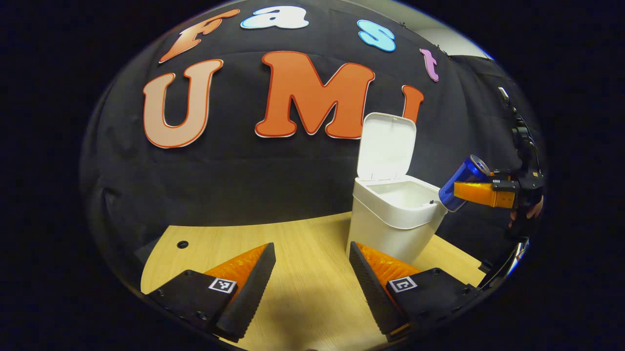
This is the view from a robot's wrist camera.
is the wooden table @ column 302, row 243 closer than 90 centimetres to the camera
yes

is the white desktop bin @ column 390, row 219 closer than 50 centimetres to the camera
yes

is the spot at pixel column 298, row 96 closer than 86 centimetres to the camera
yes

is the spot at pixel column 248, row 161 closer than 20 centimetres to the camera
no

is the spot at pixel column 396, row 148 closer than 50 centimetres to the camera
yes

